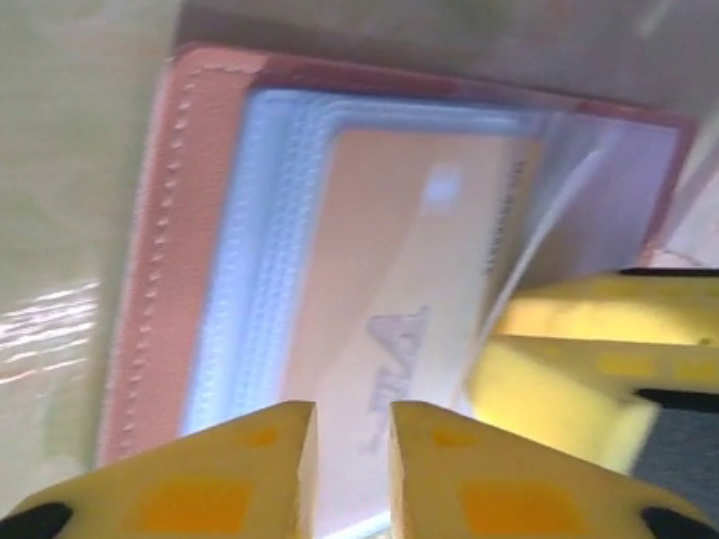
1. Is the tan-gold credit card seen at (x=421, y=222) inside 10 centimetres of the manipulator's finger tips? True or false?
True
